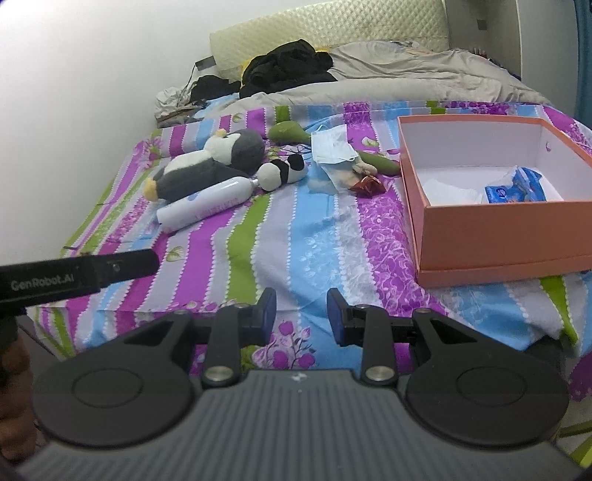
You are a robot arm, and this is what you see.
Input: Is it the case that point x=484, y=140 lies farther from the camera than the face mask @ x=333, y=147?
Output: no
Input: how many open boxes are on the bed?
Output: one
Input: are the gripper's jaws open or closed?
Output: the gripper is open.
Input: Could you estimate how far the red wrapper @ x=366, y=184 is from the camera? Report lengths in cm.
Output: roughly 49.2 centimeters
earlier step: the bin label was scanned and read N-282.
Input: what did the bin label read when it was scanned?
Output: it read N-282
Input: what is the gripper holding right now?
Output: the gripper isn't holding anything.
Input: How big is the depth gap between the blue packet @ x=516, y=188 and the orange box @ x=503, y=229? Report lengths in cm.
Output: roughly 9.1 centimeters
